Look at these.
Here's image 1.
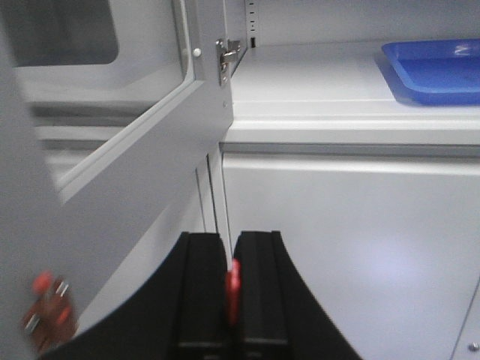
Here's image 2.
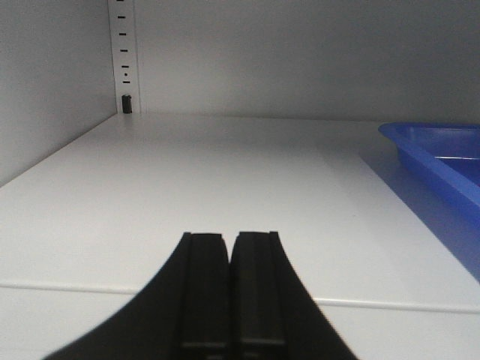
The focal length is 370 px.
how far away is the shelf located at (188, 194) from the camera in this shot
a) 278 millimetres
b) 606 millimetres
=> a
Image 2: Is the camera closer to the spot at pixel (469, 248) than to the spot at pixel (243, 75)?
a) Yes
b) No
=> a
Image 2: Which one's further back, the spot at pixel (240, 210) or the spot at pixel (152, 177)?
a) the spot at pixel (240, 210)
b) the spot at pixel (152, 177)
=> b
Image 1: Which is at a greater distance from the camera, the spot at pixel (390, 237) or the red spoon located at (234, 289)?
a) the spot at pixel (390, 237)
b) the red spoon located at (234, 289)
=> a
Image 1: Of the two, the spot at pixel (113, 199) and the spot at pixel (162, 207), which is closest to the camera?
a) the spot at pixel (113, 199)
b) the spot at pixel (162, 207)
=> a
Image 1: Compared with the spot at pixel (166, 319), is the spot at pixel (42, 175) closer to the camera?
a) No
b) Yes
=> a
